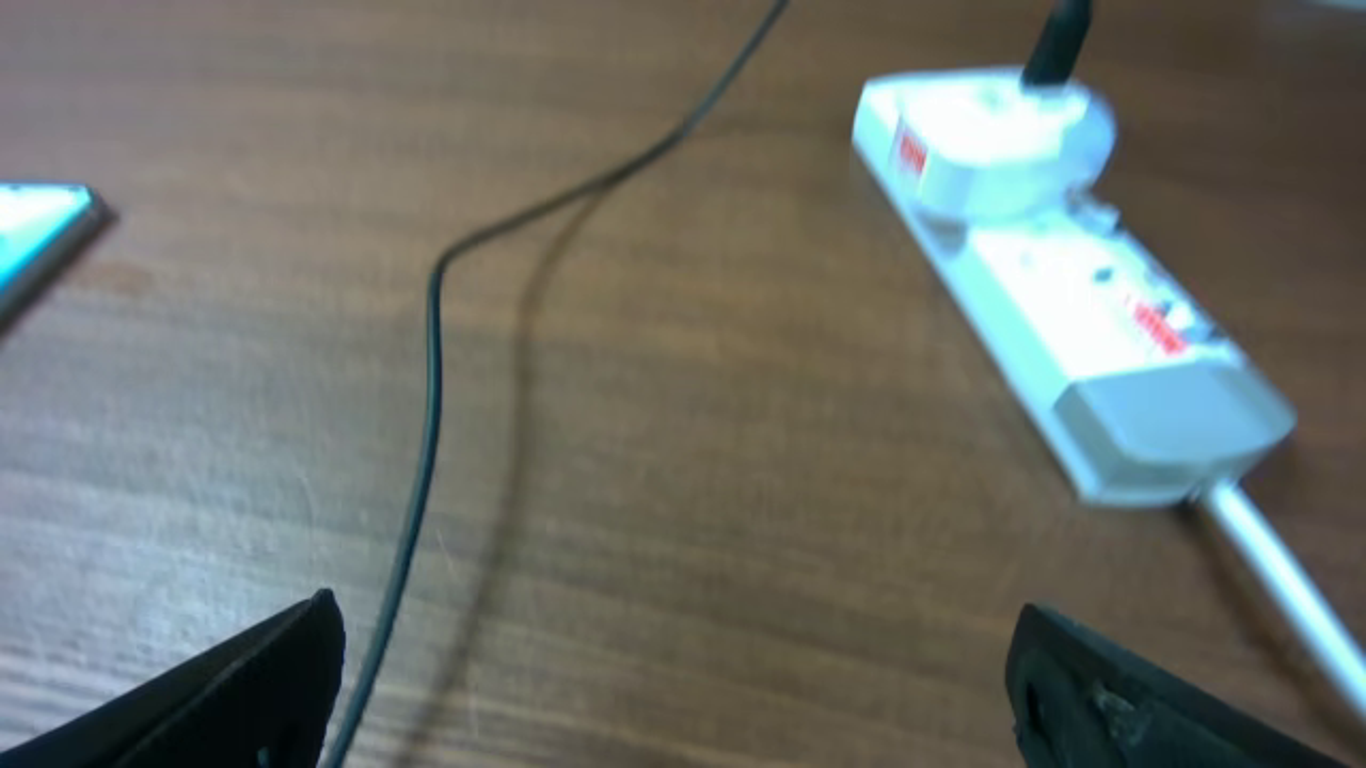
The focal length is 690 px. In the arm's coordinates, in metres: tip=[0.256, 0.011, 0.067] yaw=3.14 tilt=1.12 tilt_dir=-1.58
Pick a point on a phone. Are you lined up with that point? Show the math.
Phone: at (54, 214)
Spot straight below the gripper: (667, 761)
Offset right in the image ≈ -0.245 m
Offset up in the image ≈ 0.188 m
Image right, in the arm's axes = (cos(yaw), sin(yaw)) = (cos(3.14), sin(3.14)) = (-1.000, 0.002)
Image up, in the arm's axes = (-sin(yaw), cos(yaw)) = (-0.002, -1.000)
Move = offset right × image right + offset up × image up = -0.245 × (-1.000, 0.002) + 0.188 × (-0.002, -1.000) = (0.245, -0.188) m
Target = tip + move = (0.256, 0.011) + (0.245, -0.188) = (0.501, -0.177) m
Distance to move = √(0.245² + (-0.188)²) = 0.309 m
Lined up (within 0.02 m)? 0.309 ≥ 0.02, so no
